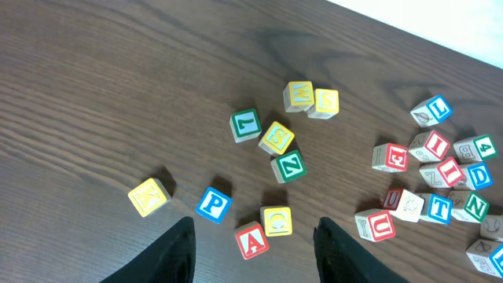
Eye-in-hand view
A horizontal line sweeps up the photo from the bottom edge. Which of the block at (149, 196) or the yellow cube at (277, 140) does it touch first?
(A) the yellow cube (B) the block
(B) the block

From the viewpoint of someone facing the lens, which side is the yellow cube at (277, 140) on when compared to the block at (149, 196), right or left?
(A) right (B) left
(B) left

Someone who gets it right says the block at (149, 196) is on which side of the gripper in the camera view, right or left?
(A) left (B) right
(A) left

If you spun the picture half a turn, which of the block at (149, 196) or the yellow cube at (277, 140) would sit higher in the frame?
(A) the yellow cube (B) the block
(B) the block

